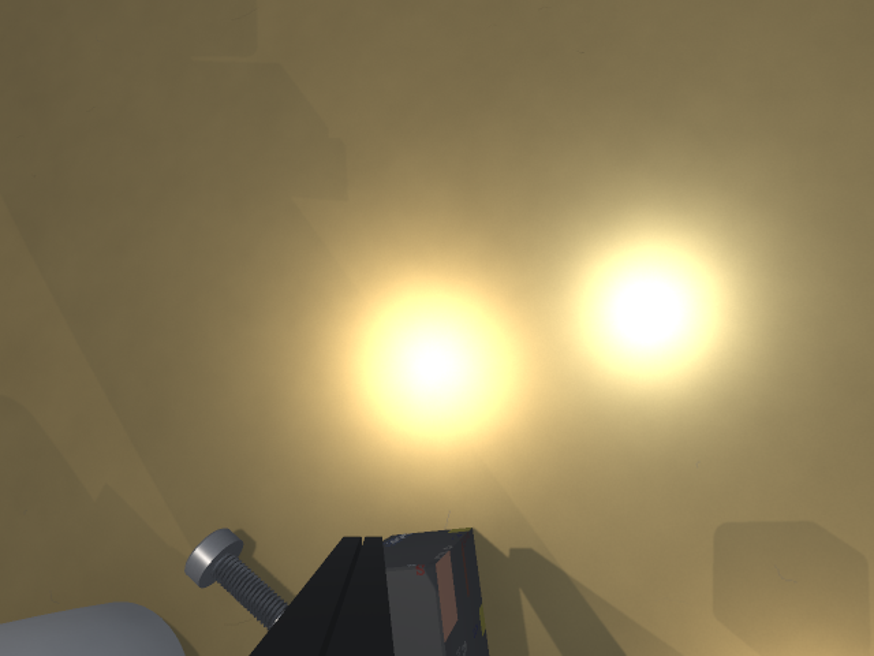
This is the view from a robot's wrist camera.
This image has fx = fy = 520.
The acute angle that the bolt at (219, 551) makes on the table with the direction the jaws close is 34 degrees.
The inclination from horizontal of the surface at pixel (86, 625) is 84 degrees.
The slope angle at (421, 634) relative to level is 0 degrees.
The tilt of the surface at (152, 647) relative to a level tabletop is 83 degrees.
